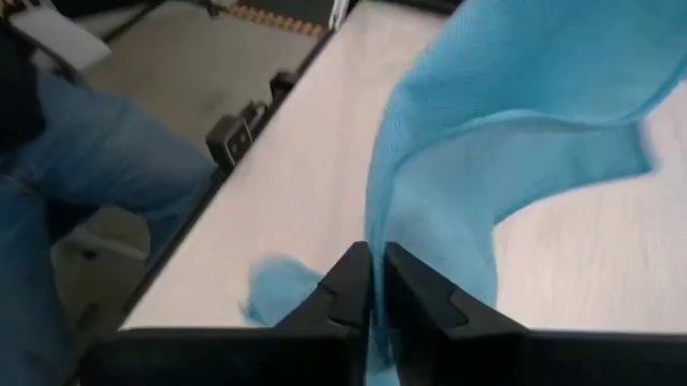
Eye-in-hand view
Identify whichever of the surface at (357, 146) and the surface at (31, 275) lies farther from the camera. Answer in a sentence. The surface at (31, 275), it's more distant.
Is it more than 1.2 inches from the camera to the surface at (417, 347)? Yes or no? Yes.
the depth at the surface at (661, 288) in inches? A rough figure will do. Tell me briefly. 14 inches.
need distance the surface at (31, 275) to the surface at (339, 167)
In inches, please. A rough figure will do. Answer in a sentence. My estimate is 24 inches.
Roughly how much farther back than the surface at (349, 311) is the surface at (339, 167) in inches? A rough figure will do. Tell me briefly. Roughly 14 inches farther from the camera.
